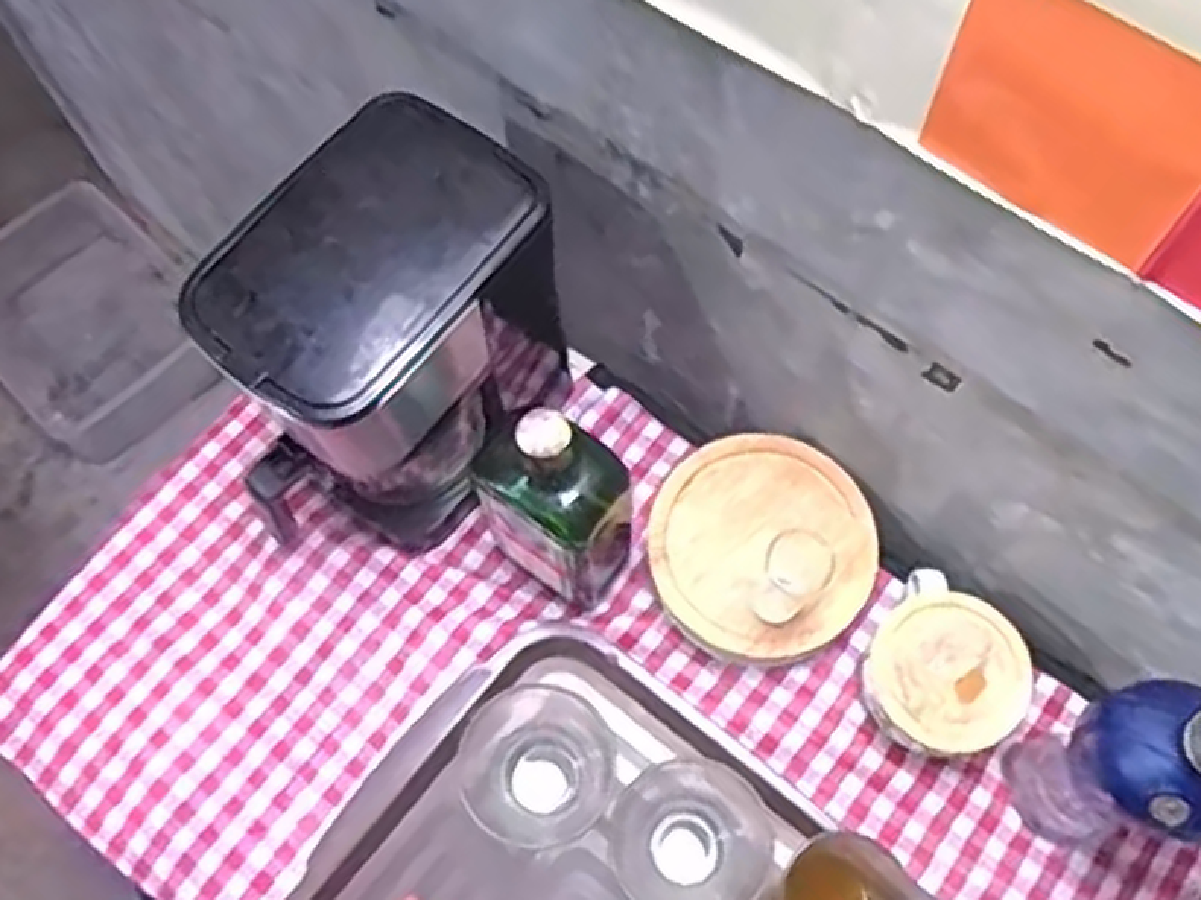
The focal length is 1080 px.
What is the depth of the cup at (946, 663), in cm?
71.2
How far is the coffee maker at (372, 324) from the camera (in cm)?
70.6
